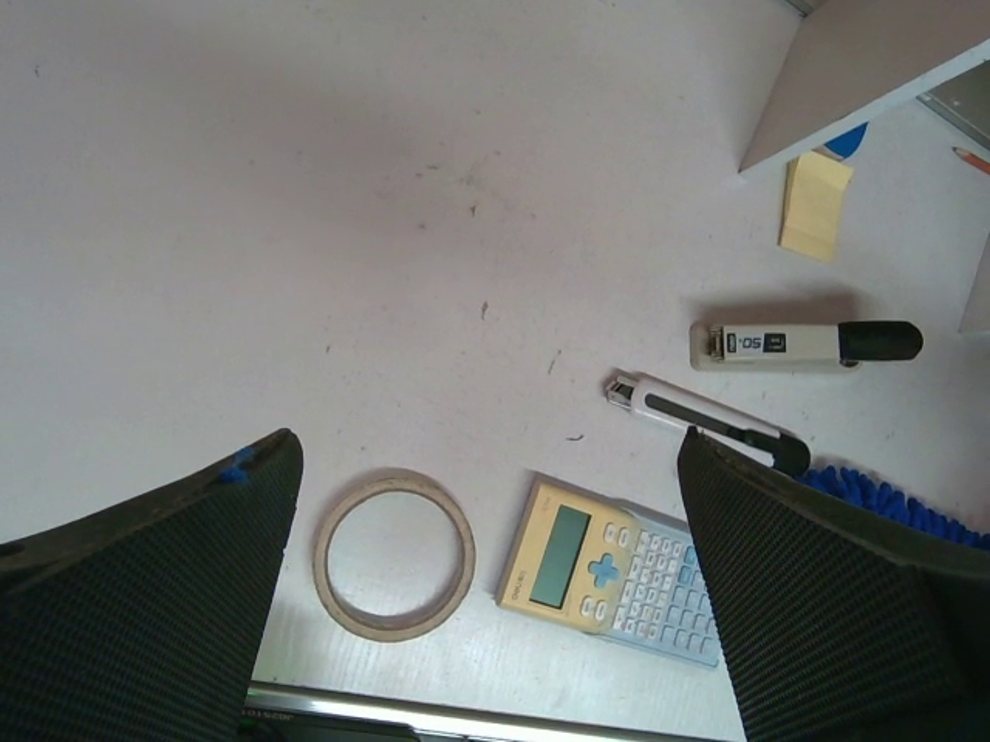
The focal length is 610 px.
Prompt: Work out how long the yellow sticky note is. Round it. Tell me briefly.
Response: I'd guess 7 cm.

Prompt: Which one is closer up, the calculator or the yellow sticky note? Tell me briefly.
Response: That would be the calculator.

